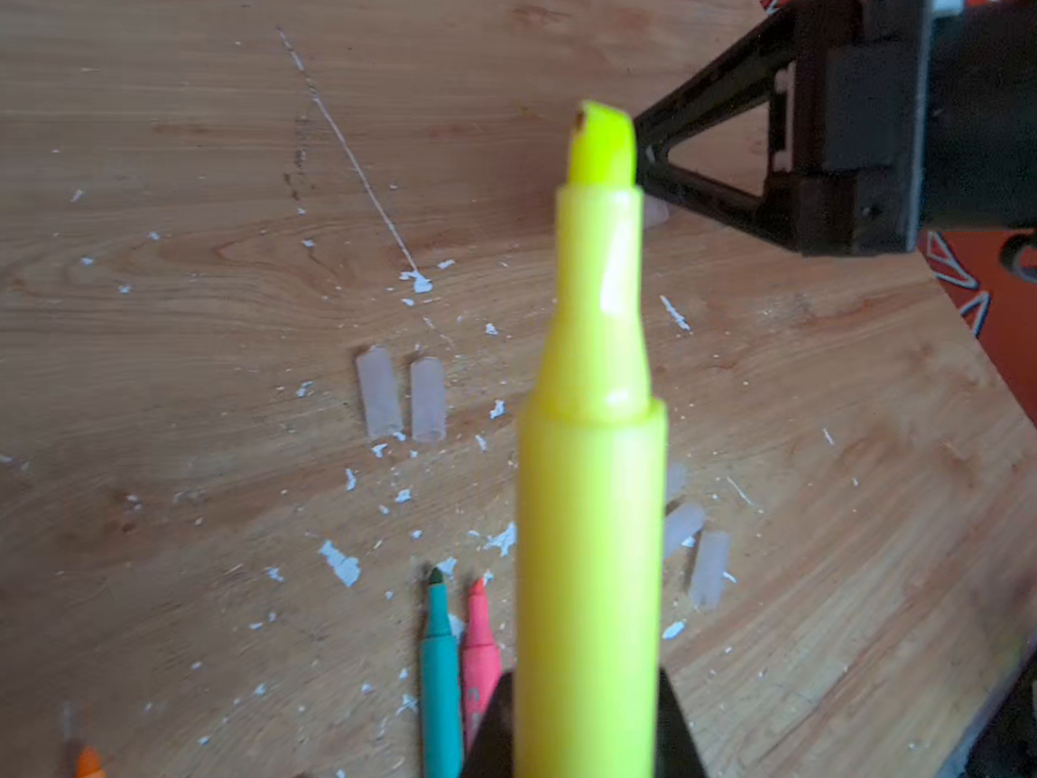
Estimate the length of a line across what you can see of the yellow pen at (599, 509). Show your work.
Actual span: about 1.4 cm
Edges: (517, 507), (660, 511)
Span in the image = sqrt((660 - 517)^2 + (511 - 507)^2) = 143 px
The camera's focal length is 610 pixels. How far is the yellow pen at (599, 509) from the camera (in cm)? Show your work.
Distance = focal length * actual span / span in the image = 610 * 1.4 / 143 = 6.0 cm
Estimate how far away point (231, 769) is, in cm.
20.8
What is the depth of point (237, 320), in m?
0.274
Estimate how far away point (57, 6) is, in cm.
29.9
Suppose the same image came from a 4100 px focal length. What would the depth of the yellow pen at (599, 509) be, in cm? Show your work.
Distance = focal length * actual span / span in the image = 4100 * 1.4 / 143 = 40.1 cm
